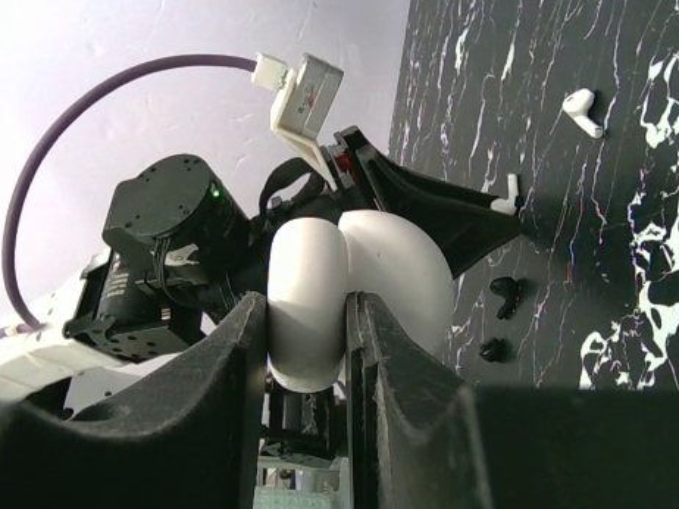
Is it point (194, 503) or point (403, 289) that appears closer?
point (194, 503)

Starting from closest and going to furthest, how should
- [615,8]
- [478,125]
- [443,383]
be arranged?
[443,383] → [615,8] → [478,125]

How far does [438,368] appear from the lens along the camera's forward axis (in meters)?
0.093

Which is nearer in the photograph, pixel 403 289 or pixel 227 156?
pixel 403 289

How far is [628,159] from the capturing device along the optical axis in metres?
0.272

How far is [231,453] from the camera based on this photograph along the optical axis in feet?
0.277

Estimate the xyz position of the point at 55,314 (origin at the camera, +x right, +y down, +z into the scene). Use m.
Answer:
(-0.206, 0.043, 0.419)

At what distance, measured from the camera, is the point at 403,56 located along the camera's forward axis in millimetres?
766

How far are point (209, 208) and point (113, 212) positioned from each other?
2.40 inches

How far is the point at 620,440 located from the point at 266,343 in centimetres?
11.1

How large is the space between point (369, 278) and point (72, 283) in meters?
0.338

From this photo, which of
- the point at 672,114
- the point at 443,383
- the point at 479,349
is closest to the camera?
the point at 443,383

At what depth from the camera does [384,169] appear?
0.330m

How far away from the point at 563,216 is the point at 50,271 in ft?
2.502

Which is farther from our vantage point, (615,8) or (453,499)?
(615,8)

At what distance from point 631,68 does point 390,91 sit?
56.1 cm

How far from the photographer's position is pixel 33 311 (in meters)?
0.442

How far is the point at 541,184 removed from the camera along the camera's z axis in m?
0.356

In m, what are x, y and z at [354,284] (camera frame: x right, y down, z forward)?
(0.004, 0.008, 0.152)

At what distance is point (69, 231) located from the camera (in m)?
0.834

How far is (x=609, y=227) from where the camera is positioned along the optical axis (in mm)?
283

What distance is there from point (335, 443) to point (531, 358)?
322 mm

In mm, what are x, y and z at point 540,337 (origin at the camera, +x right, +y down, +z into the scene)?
(119, 49, 342)
